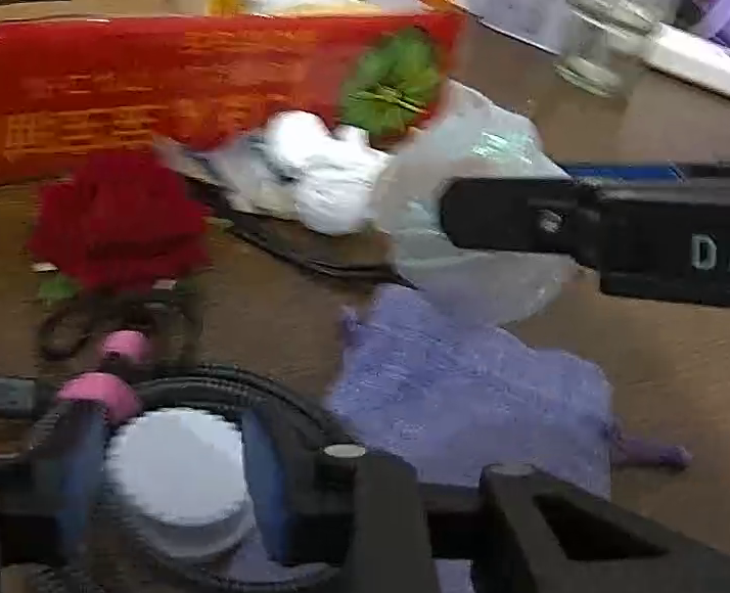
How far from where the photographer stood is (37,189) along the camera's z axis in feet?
0.912

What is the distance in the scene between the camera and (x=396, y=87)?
0.350 m

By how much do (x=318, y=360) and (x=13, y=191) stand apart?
139 mm

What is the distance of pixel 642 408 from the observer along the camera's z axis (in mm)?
269

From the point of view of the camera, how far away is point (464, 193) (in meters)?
0.201

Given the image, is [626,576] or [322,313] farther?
[322,313]

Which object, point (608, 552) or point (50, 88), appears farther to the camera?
point (50, 88)

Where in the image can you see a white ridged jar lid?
[181, 483]

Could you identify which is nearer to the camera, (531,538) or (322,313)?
(531,538)

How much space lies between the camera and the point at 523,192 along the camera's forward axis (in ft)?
0.593

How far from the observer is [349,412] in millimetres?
227

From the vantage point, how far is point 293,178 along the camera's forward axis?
0.295m

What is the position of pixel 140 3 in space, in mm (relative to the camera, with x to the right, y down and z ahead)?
(-140, -191, 455)

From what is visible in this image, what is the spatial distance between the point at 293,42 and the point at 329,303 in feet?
0.363

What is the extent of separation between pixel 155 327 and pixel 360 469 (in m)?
0.149

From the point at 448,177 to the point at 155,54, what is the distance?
0.132 meters

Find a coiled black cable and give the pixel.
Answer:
[223, 588]

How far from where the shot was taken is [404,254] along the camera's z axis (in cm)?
22.5

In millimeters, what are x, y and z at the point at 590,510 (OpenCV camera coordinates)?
(29, 27, 92)
